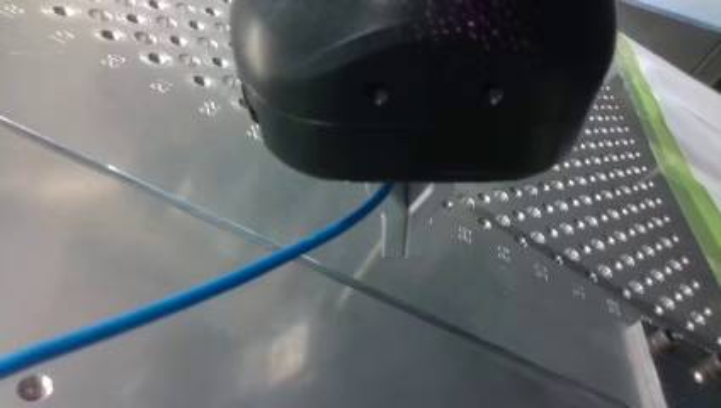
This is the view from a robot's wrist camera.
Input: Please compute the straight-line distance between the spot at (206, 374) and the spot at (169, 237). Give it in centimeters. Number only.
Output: 4.6
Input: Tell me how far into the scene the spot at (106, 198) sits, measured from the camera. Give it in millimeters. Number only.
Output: 157
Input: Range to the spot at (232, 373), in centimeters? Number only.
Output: 13.7
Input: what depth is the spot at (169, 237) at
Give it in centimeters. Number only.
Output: 15.8
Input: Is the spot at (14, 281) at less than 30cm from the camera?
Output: Yes
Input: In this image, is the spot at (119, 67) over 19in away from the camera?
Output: No
